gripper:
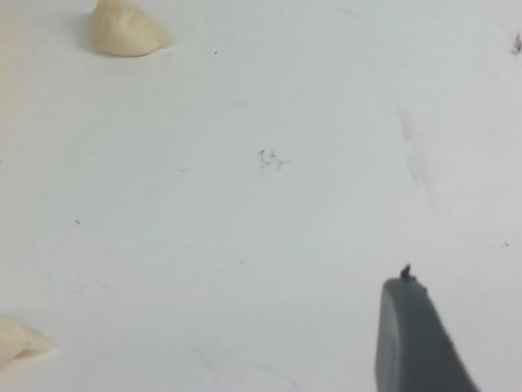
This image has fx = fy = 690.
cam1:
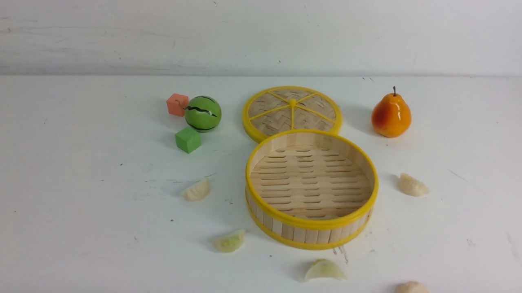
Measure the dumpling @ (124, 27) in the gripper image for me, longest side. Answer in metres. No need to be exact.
The real-world length of the dumpling @ (124, 27) in the gripper image comes to approximately 0.05 meters.
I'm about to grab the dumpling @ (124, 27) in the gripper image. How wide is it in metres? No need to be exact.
Width-wise, the dumpling @ (124, 27) in the gripper image comes in at 0.03 meters.
